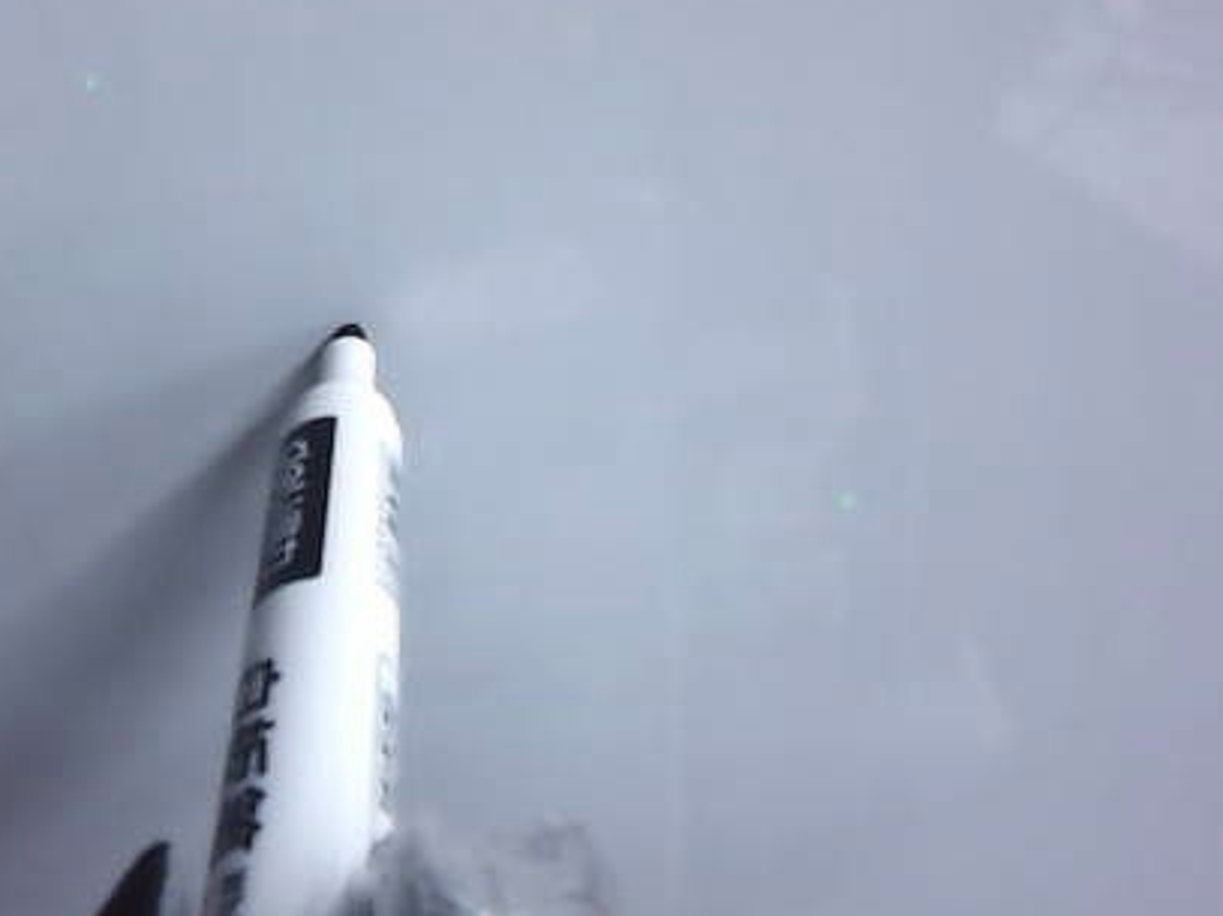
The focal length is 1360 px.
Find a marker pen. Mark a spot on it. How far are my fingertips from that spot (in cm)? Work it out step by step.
Where the fingertips would meet: at (289, 873), depth: about 9.6 cm
Marker pen: at (311, 749), depth: about 11.1 cm
Ahead = object depth - fingertip depth = 11.1 - 9.6 = 1.5 cm
Right of the fingertips: about 0.0 cm
Down from the fingertips: about -0.4 cm
Distance = sqrt(ahead^2 + right^2 + down^2) = sqrt(1.5^2 + 0.0^2 + (-0.4)^2) = 1.6 cm
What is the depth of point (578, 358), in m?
0.184
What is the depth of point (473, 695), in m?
0.200
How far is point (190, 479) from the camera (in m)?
0.196
